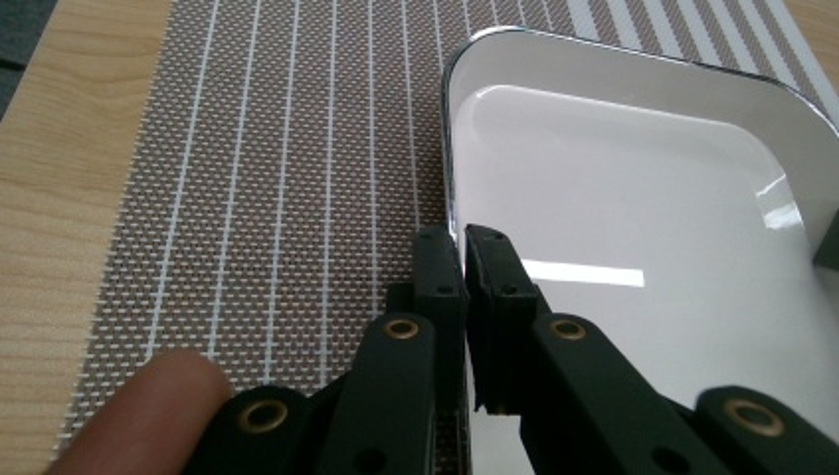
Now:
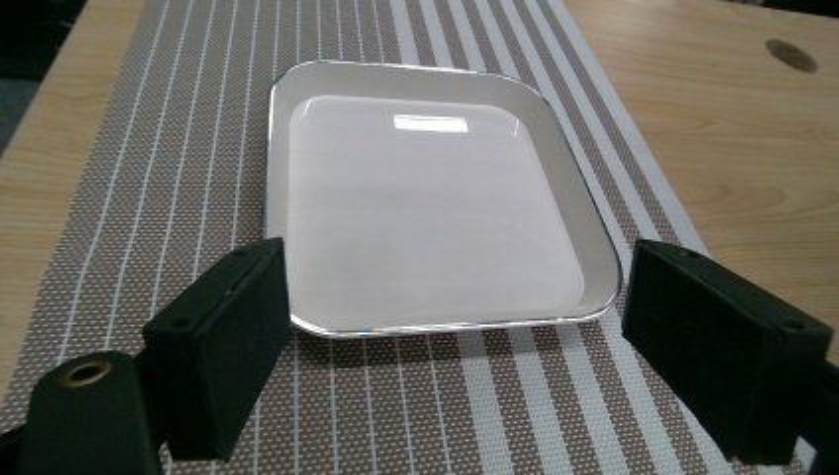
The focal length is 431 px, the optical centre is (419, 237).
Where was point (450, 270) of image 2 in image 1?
hidden
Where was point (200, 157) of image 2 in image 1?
[313, 201]
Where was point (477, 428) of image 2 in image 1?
out of view
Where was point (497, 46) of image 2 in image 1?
[708, 12]
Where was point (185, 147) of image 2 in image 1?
[285, 180]
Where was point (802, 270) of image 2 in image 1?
out of view
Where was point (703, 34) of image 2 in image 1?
out of view
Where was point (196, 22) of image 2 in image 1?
out of view
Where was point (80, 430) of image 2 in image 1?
on the gripper
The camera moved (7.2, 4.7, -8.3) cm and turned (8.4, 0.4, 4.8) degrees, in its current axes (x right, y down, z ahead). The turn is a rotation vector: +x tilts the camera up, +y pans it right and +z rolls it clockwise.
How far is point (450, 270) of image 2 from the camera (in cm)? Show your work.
Same point in image 1: hidden, so can't triangulate
Depth ≈ 19.2 cm
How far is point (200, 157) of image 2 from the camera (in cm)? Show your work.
Same point in image 1: (313, 201)
Lens distortion: small
Corrected for the turn = (313, 201) rotated by (-8.4, -0.4, -4.8) degrees = (310, 273)
Parallax in y = 273 - 157 = 116 px
Pixels from centre = 273 - 237 = 36 px
Depth = (focal length * move down - pixels from centre * move ahead) / parallax = (431 * 4.7 - 36 * (-8.3)) / 116 = (2025.7 - (-298.8)) / 116 = 2324.5 / 116 = 20.0 cm
